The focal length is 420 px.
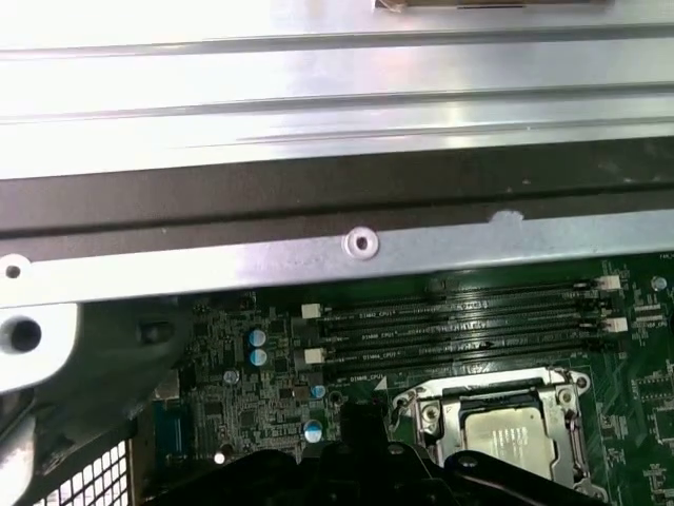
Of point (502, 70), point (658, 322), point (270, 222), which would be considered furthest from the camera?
point (502, 70)

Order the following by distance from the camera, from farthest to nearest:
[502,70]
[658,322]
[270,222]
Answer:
[502,70] → [658,322] → [270,222]

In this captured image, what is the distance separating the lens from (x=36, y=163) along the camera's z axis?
224mm

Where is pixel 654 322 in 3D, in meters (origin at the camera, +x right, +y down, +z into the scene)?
(0.172, 0.034, 0.222)

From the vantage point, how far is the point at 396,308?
0.697 ft

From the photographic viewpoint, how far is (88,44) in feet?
0.758

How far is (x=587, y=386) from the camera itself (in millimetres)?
214

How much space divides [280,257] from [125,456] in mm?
147

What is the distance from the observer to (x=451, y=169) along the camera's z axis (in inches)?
2.51

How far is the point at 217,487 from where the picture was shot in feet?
0.306

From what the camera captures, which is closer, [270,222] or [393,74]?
[270,222]

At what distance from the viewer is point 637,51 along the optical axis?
0.255m

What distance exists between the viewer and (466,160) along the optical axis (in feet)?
0.210

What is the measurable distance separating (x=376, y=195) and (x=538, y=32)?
260mm

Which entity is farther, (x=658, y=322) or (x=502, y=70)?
(x=502, y=70)

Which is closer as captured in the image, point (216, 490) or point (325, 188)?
point (325, 188)

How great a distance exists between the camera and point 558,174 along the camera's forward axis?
6.5cm

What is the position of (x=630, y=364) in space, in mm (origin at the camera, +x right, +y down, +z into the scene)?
(156, 56, 218)

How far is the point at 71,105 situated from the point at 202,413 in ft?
0.592

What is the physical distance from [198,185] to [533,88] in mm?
249

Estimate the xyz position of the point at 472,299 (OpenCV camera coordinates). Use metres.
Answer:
(0.070, 0.021, 0.215)

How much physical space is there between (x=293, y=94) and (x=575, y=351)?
207 millimetres

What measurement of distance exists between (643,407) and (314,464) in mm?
201
